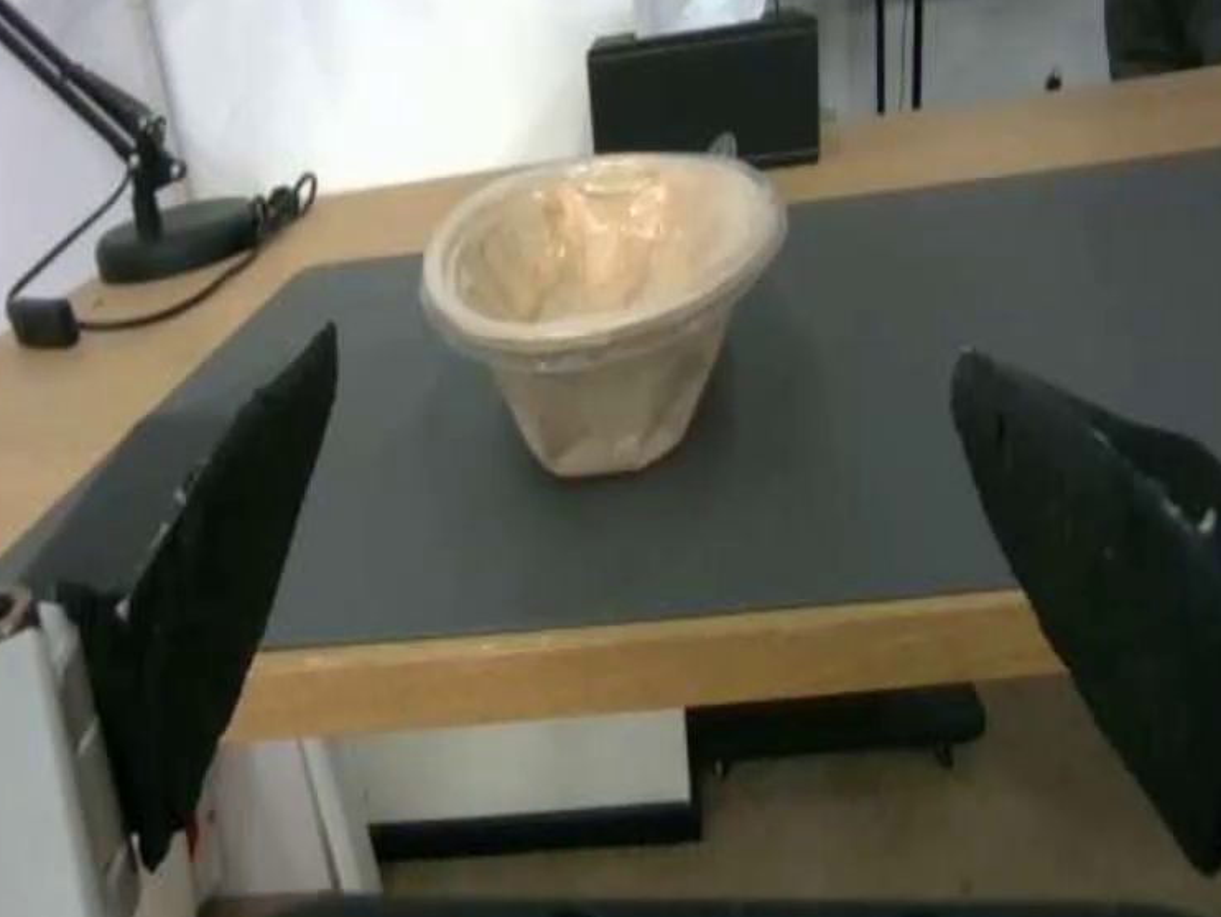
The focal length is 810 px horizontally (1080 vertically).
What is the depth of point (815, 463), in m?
0.32
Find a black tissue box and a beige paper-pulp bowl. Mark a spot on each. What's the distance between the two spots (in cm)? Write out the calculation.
Black tissue box: at (677, 89), depth ≈ 68.5 cm
Beige paper-pulp bowl: at (594, 274), depth ≈ 41.0 cm
Gap in the image plane ≈ 16.4 cm
Depth gap = 68.5 − 41.0 = 27.5 cm
Total distance = √(gap in the image plane² + depth gap²) = √(16.4² + 27.5²) = 32.0 cm
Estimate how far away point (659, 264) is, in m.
0.40
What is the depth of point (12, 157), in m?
0.89
